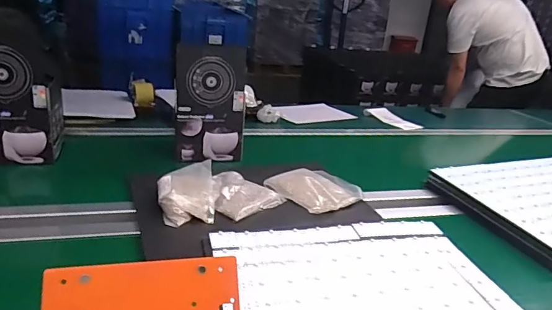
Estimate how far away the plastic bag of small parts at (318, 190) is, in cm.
98.2
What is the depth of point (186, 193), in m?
0.876
